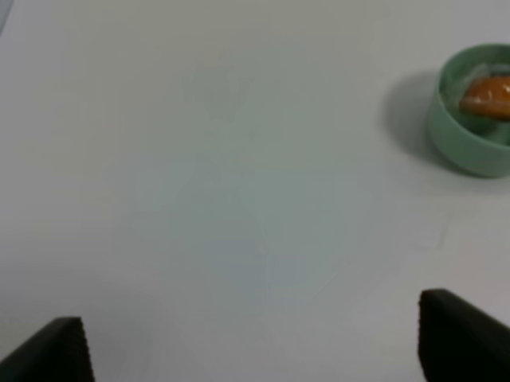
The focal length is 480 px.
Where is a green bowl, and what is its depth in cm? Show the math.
Position in the image: (465, 138)
Edges: (468, 48), (468, 172)
Size in pixels = 172 − 48 = 124 px
Actual size ≈ 10.6 cm
Distance from the camera = focal length × actual size / size in pixels = 480 × 10.6 / 124 = 41.0 cm
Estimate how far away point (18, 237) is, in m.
0.40
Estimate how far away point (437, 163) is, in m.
0.43
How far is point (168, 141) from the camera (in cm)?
44.6
